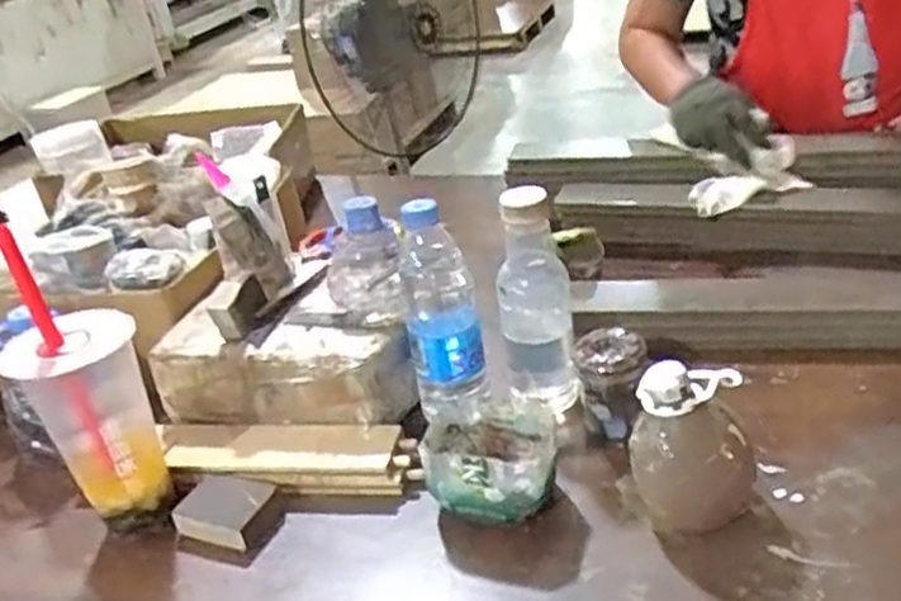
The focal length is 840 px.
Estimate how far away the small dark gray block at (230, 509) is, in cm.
68.9
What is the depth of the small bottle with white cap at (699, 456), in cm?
63.2
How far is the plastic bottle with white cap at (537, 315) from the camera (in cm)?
74.6
